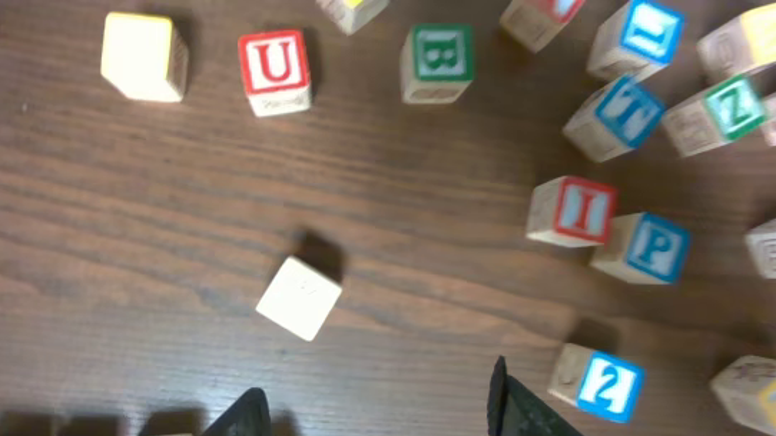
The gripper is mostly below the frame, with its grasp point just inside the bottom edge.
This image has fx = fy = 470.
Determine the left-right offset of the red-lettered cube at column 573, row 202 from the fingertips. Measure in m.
Right: 0.101 m.

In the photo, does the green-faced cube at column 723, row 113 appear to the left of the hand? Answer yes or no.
No.

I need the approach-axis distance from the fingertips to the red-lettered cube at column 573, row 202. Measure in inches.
6.0 in.

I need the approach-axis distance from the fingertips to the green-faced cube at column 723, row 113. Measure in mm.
184 mm.

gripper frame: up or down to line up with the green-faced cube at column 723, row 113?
Up.

